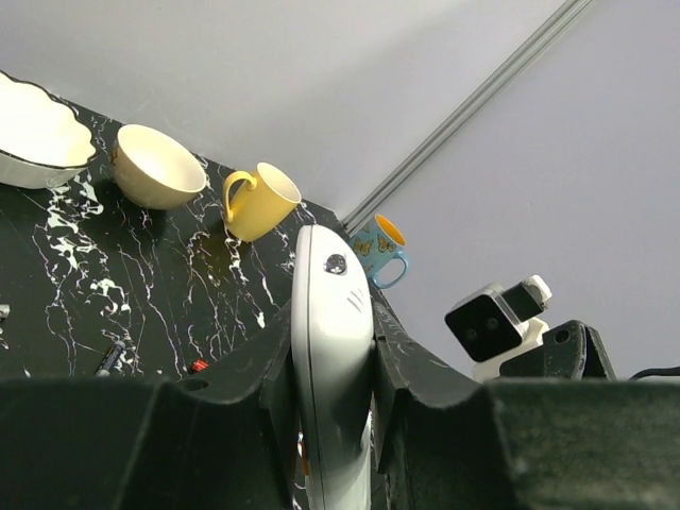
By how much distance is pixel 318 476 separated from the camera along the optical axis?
0.340 feet

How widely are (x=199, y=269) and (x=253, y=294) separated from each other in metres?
0.081

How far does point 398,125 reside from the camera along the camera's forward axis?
2.872ft

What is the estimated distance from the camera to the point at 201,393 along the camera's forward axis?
0.228 ft

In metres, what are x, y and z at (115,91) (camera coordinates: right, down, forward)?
(-0.319, -0.235, 0.578)

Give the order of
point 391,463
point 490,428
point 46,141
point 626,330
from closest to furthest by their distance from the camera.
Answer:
point 490,428, point 391,463, point 46,141, point 626,330

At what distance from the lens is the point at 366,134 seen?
85.2cm

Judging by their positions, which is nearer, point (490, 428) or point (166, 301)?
point (490, 428)

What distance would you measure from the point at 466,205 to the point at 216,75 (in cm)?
54.7

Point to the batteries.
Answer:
(199, 367)

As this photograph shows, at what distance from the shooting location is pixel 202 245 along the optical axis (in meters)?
0.550

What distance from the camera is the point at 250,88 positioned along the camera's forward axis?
664 mm

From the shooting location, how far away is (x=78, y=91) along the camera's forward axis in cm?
55.5

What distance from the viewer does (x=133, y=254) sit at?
17.85 inches

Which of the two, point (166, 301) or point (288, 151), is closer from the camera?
point (166, 301)

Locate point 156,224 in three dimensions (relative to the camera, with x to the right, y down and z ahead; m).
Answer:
(-0.230, -0.043, 0.513)

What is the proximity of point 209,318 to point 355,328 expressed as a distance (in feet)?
1.350

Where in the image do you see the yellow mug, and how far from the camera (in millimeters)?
[257, 201], 583 millimeters

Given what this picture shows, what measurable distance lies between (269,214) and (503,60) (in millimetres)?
628

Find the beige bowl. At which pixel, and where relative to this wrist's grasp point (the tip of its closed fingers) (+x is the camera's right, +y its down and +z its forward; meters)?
(157, 166), offset (-0.238, -0.140, 0.388)
